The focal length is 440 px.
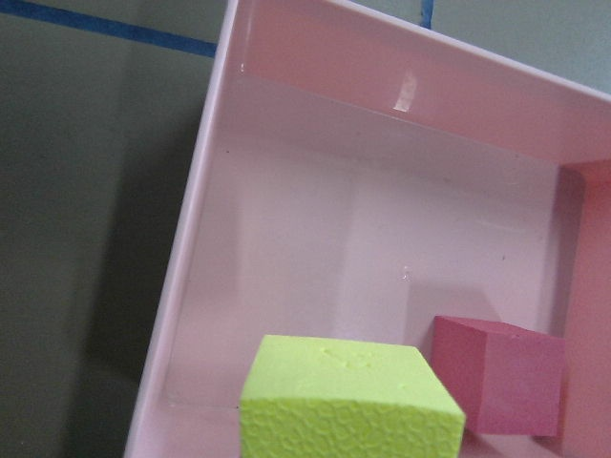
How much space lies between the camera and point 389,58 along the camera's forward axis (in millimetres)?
245

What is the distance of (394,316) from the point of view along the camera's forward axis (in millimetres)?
324

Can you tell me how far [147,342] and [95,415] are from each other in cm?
5.3

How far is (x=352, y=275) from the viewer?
0.316 m

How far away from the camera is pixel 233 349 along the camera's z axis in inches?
11.56

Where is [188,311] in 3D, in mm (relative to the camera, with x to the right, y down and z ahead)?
(-75, 51, 285)

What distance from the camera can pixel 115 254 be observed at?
277 mm

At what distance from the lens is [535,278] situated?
355 mm

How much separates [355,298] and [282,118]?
0.136m

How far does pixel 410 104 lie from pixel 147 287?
8.31 inches

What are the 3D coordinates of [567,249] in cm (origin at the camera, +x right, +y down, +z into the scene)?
(21.5, 1.5, 36.4)

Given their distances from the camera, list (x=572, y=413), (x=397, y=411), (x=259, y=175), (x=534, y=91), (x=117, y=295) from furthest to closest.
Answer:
1. (x=572, y=413)
2. (x=259, y=175)
3. (x=117, y=295)
4. (x=534, y=91)
5. (x=397, y=411)

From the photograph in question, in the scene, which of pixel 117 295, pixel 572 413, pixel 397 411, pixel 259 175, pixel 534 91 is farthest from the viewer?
pixel 572 413

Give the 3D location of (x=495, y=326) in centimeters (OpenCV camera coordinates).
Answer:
(13.3, 6.7, 31.4)

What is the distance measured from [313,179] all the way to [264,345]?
0.162 meters

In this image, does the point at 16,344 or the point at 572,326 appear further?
the point at 572,326

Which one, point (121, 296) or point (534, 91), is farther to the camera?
point (121, 296)

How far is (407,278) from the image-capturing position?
327 mm

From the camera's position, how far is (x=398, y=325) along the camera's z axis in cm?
32.4

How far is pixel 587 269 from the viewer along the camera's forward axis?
355 mm

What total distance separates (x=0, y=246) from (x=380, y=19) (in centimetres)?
24.9

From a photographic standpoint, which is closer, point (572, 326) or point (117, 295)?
point (117, 295)

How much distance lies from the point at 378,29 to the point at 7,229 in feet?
0.787
